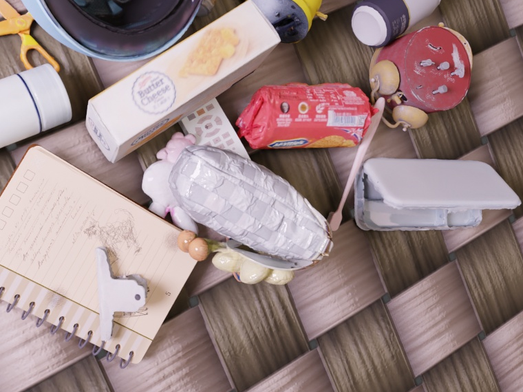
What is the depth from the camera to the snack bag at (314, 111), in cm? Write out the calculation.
Edges: (238, 116), (374, 114)
Real span parallel to the image plane ≈ 16.6 cm
Apparent span = √((374 − 238)² + (116 − 114)²) = 136 px
Focal length ≈ 630 px
Depth = focal length × real span / apparent span = 630 × 16.6 / 136 = 76.9 cm
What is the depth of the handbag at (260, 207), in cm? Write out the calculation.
Edges: (173, 164), (327, 255)
Real span parallel to the image plane ≈ 18.9 cm
Apparent span = √((327 − 173)² + (255 − 164)²) = 179 px
Depth = focal length × real span / apparent span = 630 × 18.9 / 179 = 66.5 cm
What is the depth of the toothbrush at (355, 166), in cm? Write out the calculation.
Edges: (382, 98), (331, 231)
Real span parallel to the image plane ≈ 18.2 cm
Apparent span = √((382 − 331)² + (231 − 98)²) = 142 px
Depth = focal length × real span / apparent span = 630 × 18.2 / 142 = 80.7 cm
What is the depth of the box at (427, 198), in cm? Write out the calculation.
Edges: (354, 196), (518, 196)
Real span parallel to the image plane ≈ 21.3 cm
Apparent span = 518 − 354 = 164 px
Depth = focal length × real span / apparent span = 630 × 21.3 / 164 = 81.8 cm
